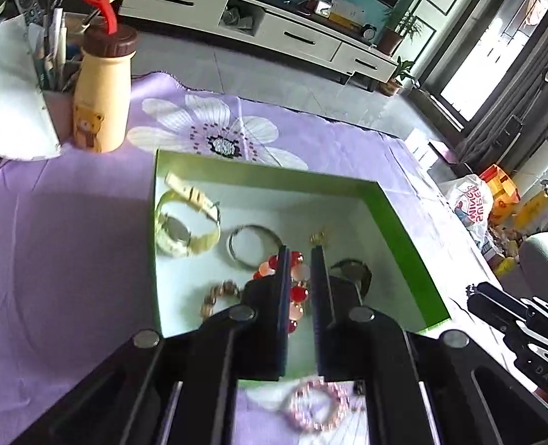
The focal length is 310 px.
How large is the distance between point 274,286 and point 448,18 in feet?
10.15

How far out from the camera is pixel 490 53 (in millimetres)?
2042

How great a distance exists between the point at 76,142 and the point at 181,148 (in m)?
0.14

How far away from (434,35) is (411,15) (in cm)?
40.9

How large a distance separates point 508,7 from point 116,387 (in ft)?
11.39

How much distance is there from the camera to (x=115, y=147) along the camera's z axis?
1.073ft

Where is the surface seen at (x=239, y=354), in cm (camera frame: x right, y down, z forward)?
(-0.9, 3.3, 7.1)

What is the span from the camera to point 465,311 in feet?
1.32

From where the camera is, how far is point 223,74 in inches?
57.60

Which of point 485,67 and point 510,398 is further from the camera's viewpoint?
point 485,67

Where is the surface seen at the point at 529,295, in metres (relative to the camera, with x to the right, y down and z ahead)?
(0.941, 0.325, 0.836)

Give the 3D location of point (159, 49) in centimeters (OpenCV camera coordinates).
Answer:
(-63.8, -89.5, 137.5)

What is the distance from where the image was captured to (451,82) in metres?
2.50

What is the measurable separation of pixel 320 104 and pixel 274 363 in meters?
1.84

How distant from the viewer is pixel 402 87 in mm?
2556

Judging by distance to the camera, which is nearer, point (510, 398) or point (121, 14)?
point (510, 398)

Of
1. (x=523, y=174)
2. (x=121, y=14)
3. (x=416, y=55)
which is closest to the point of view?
(x=121, y=14)

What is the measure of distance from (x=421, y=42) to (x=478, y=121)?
0.90 m

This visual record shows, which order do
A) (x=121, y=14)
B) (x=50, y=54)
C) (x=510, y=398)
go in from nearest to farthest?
(x=510, y=398), (x=50, y=54), (x=121, y=14)

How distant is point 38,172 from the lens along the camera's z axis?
0.847ft

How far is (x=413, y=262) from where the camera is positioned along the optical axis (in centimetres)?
32.5

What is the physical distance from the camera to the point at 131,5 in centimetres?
122.3
